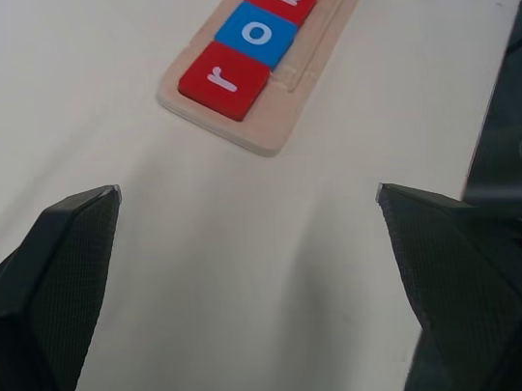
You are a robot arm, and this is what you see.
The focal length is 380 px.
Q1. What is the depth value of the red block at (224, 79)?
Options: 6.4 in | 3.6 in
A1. 6.4 in

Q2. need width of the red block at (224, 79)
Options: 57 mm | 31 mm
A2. 31 mm

